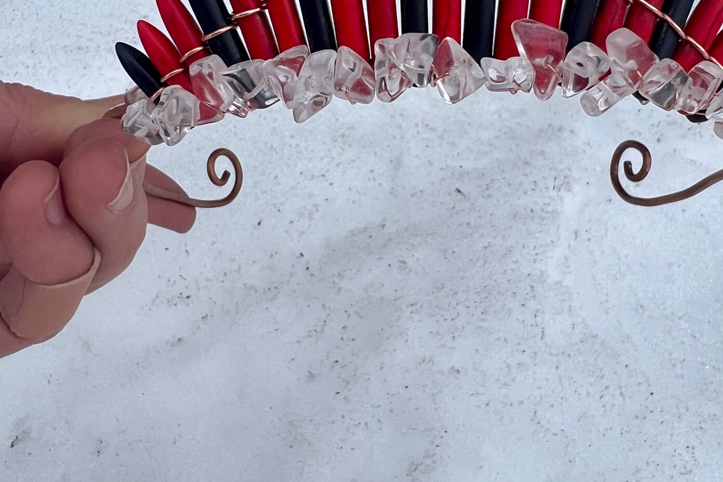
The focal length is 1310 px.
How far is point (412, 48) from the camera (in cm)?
23.7
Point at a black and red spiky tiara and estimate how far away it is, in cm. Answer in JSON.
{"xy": [495, 35], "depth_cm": 24.6}
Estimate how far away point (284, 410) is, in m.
0.31
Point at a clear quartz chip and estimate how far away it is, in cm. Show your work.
Position in the image: (540, 53)
Endpoints: (529, 17), (552, 94)
Span in the image = √((552 - 529)² + (94 - 17)²) = 80 px
Actual span ≈ 1.4 cm
Depth = focal length · actual span / span in the image = 1310 · 1.4 / 80 = 22.9 cm
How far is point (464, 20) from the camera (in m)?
0.25
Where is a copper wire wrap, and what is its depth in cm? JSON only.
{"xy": [681, 192], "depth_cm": 27.1}
